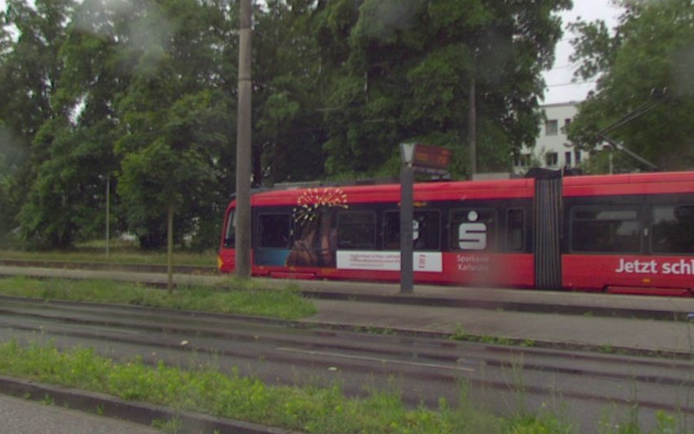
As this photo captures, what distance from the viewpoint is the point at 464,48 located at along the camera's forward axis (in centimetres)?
3362

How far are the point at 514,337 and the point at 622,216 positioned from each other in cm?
950

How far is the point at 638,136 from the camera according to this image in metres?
44.4

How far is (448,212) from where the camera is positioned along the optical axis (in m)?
24.3

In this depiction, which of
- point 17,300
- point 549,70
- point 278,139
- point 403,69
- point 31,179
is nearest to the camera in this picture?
point 17,300

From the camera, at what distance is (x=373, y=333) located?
14.7 meters

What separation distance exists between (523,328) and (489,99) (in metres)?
26.8

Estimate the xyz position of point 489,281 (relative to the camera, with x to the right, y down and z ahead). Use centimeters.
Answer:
(403, 179, 2356)

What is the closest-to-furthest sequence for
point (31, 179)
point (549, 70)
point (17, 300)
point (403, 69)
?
point (17, 300)
point (403, 69)
point (549, 70)
point (31, 179)

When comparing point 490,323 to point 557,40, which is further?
point 557,40

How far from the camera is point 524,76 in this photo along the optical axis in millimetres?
36078

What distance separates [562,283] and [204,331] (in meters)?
11.7

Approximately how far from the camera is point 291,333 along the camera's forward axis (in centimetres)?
1610

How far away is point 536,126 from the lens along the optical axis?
38.4 meters

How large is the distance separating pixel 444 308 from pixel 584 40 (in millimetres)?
46478

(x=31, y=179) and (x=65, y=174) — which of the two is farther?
(x=31, y=179)

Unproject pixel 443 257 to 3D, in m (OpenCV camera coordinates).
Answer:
(2.83, 1.18, 24.37)

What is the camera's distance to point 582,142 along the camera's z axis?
66329mm

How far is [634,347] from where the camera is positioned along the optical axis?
12.4m

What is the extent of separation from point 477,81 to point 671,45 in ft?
35.9

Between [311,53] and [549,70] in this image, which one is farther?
[311,53]

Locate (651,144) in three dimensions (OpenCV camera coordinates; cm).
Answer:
(1740, -405, 4795)

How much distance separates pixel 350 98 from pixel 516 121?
9.00 m
